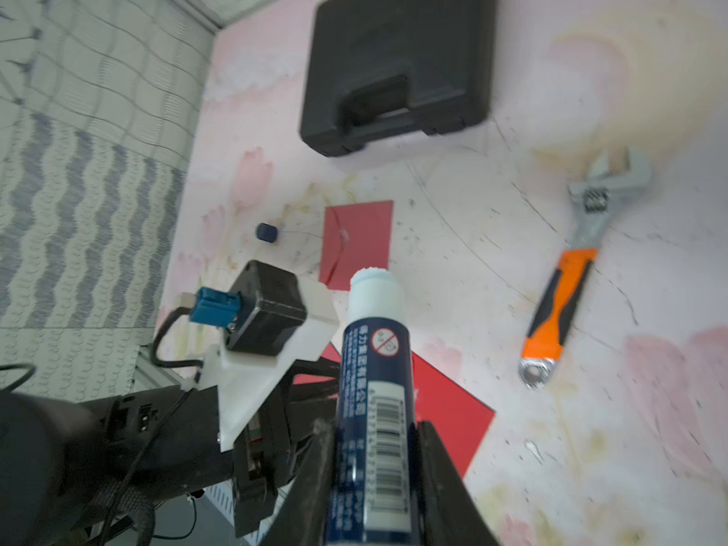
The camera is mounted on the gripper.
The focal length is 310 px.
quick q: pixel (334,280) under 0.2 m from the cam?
no

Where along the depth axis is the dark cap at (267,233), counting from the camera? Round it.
The camera is 0.48 m from the dark cap at (267,233).

